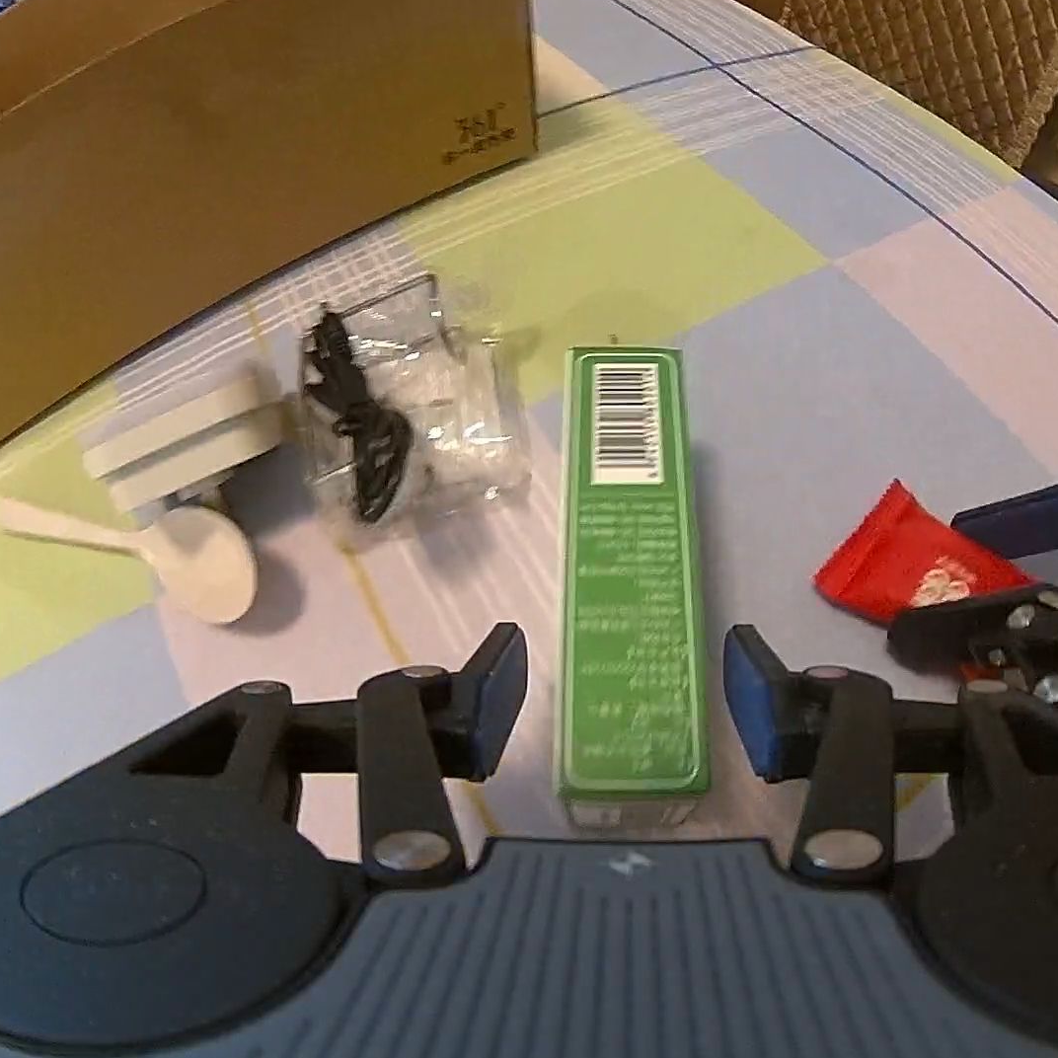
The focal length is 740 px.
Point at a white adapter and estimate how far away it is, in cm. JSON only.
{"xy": [180, 446], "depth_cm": 18.4}
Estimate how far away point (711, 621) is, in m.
0.212
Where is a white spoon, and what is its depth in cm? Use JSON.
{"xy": [199, 565], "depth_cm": 20.6}
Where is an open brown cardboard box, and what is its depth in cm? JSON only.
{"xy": [199, 130], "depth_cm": 21.8}
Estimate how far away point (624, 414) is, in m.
0.175
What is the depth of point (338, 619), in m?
0.208
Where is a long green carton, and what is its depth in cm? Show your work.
Pixel: (634, 545)
Opposite edges: (563, 588), (702, 588)
Size in the image = 702 - 563 = 139 px
Physical size ≈ 2.8 cm
Depth = focal length · physical size / size in the image = 740 · 2.8 / 139 = 14.9 cm
